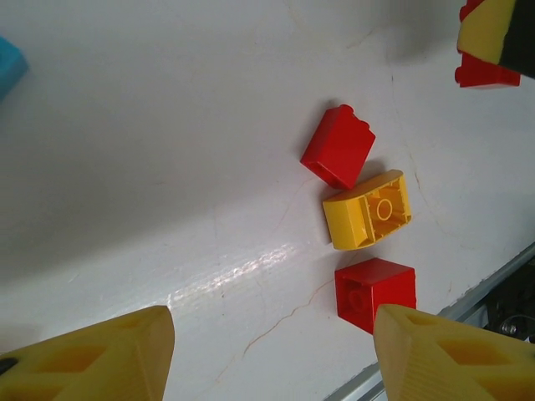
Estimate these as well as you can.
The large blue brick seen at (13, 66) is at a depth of 0.112 metres.
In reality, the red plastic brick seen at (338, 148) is 0.034 metres wide.
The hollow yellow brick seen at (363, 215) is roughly 0.035 metres across.
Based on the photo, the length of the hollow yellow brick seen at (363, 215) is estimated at 0.056 metres.
